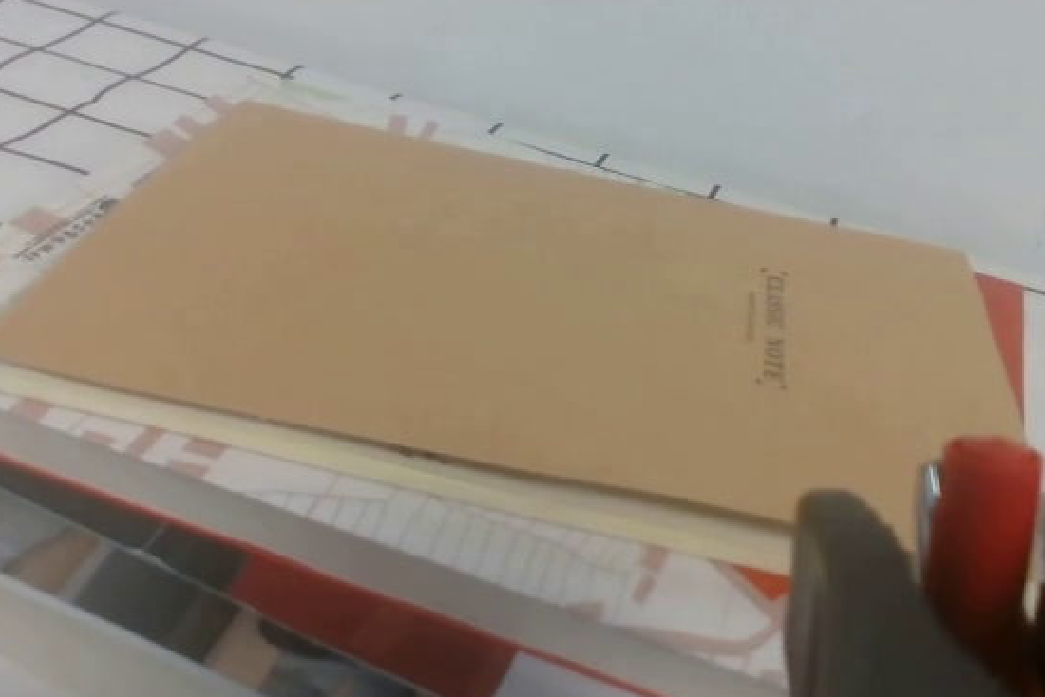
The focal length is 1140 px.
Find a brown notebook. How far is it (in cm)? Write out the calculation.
Position in the image: (318, 282)
Edges: (85, 240), (1011, 436)
Span in the image = sqrt((1011 - 85)^2 + (436 - 240)^2) = 947 px
Physical span ≈ 21.0 cm
Distance = focal length * physical span / span in the image = 1140 * 21.0 / 947 = 25.3 cm
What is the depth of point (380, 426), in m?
0.222
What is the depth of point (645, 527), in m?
0.217
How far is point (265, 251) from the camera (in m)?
0.268
